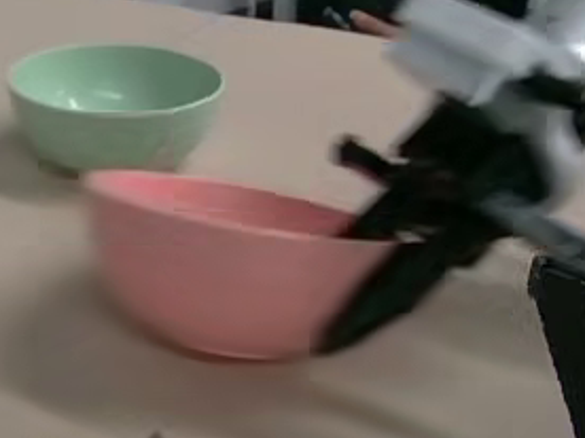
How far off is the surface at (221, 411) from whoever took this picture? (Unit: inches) 12.5
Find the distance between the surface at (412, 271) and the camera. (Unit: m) 0.317
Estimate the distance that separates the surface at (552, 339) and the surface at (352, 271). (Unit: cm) 21.2
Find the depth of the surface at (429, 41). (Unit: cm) 30.0
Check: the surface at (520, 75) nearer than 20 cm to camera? no
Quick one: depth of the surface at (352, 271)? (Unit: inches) 12.5
